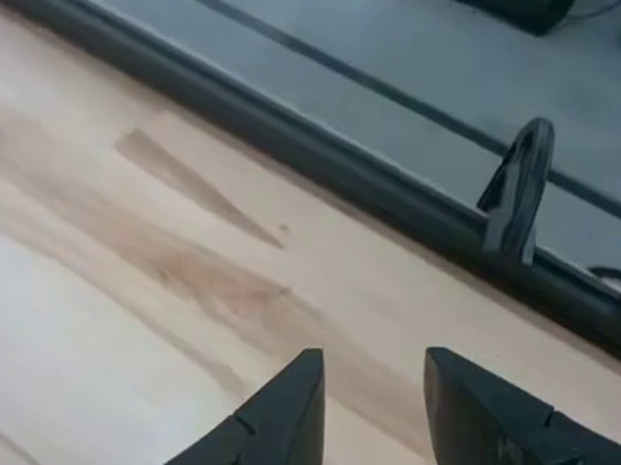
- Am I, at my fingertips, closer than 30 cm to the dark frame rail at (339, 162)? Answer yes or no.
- yes
